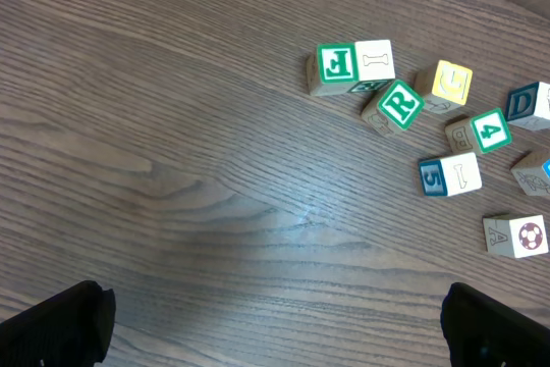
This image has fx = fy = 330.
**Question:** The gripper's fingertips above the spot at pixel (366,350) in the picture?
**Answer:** Yes.

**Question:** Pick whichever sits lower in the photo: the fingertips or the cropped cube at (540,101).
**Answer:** In the photo, the fingertips appear lower than the cropped cube at (540,101).

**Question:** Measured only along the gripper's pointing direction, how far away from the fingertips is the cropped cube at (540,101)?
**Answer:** Approximately 7.9 in.

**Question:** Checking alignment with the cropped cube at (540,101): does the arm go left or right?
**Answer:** Right, that's it.

